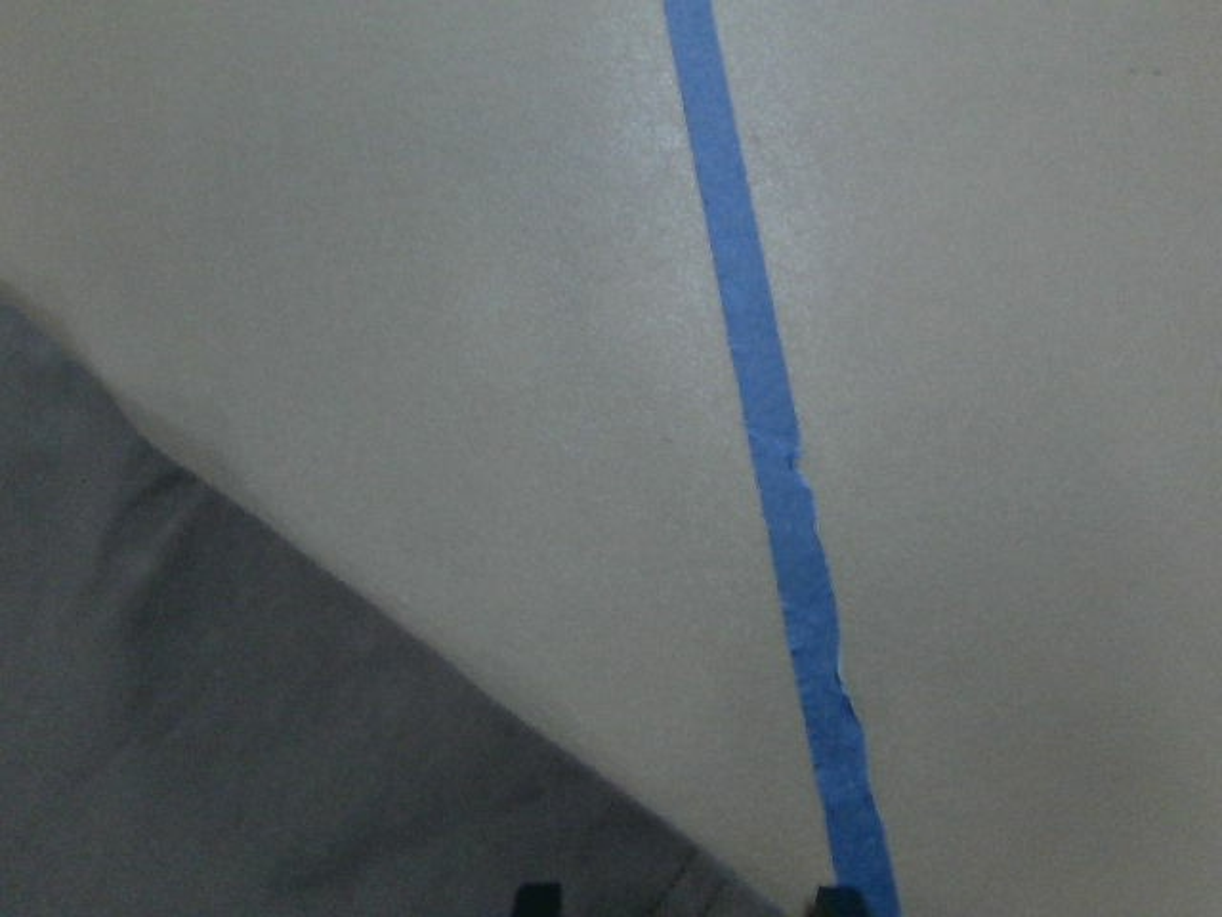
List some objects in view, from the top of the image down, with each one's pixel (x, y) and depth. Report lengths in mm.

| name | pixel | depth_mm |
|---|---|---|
| dark gray cloth | [197, 717] | 169 |
| blue tape strip | [835, 736] | 164 |

